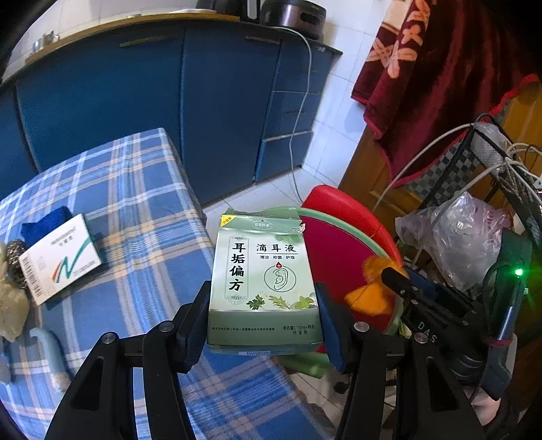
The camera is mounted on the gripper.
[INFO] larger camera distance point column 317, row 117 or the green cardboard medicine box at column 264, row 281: Point column 317, row 117
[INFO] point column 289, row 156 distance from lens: 112.3 cm
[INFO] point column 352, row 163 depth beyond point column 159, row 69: 60.2 cm
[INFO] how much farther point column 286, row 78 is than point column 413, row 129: 11.6 cm
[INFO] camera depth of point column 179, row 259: 17.0 cm
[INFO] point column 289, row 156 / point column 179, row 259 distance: 107.3 cm
